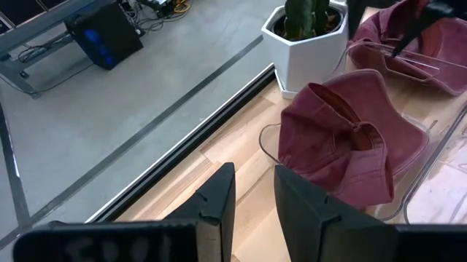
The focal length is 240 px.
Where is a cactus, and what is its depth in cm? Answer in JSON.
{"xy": [305, 22], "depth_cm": 36.0}
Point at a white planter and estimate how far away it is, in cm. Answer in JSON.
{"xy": [305, 58], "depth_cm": 37.3}
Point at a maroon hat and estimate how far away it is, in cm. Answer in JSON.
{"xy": [351, 145], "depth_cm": 31.0}
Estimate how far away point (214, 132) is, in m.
0.465
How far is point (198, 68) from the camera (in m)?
2.253
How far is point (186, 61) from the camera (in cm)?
236.5
